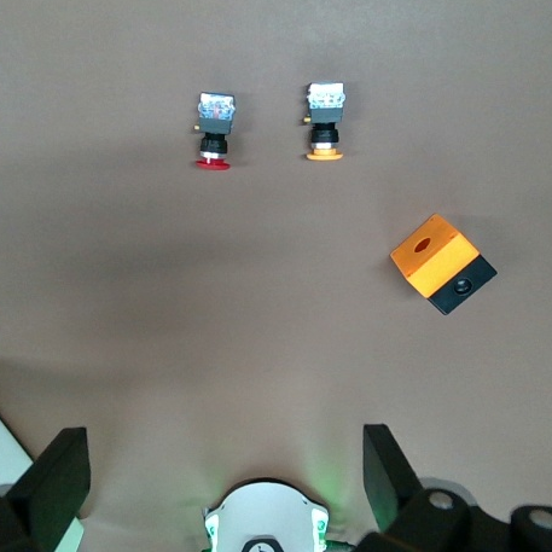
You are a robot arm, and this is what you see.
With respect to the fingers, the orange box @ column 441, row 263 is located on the right.
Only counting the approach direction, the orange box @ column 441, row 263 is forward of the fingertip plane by 32 cm.
